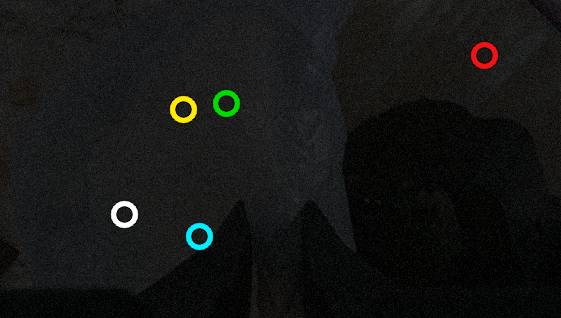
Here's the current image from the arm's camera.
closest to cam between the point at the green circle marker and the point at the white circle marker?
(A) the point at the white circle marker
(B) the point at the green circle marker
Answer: (B) the point at the green circle marker
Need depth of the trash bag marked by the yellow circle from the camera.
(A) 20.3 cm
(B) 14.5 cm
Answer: (B) 14.5 cm
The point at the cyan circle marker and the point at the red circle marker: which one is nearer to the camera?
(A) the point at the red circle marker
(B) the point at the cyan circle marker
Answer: (B) the point at the cyan circle marker
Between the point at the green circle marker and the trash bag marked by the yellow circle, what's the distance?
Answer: 1.5 cm
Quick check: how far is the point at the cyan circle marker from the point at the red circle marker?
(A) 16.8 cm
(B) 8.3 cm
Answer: (A) 16.8 cm
